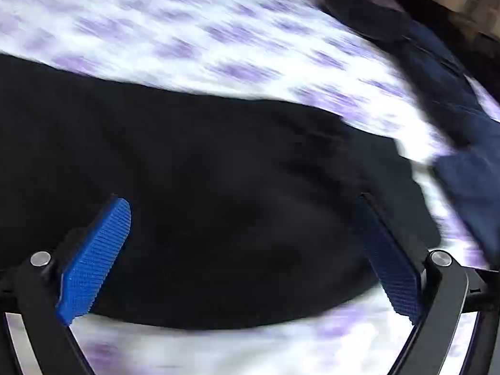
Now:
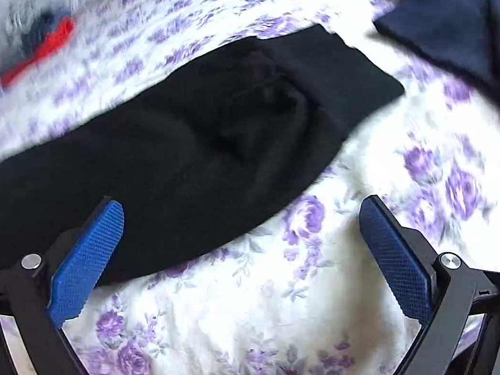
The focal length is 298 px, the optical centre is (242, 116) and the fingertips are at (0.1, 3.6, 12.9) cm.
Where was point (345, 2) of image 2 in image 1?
[408, 119]
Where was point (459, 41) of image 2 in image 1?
[487, 214]
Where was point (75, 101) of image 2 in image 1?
[101, 42]
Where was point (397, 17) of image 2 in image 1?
[451, 165]
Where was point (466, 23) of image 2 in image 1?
[496, 201]
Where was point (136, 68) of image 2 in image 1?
[184, 53]
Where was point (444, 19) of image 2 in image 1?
[483, 188]
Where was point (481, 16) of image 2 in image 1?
out of view
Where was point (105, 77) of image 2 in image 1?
[145, 39]
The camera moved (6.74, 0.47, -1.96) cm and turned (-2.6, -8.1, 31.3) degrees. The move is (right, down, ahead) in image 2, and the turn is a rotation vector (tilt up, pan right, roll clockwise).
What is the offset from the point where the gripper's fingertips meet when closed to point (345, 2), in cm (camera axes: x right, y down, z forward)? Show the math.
In image 1: (408, 119)
Lens distortion: too large to triangulate
Depth ≈ 23.6 cm
Right of the camera ≈ 9.0 cm
Down from the camera ≈ -10.0 cm
From the fingertips = (right, down, depth) - fingertips = (9.0, -10.0, 23.6) - (0.1, 3.6, 12.9) = (8.9, -13.6, 10.7) cm
Between the fingers? no
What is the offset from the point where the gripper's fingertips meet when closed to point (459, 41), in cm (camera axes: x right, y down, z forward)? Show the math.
In image 1: (487, 214)
Lens distortion: too large to triangulate
Depth ≈ 13.7 cm
Right of the camera ≈ 12.8 cm
Down from the camera ≈ -4.5 cm
From the fingertips = (right, down, depth) - fingertips = (12.8, -4.5, 13.7) - (0.1, 3.6, 12.9) = (12.7, -8.1, 0.8) cm
Between the fingers? no
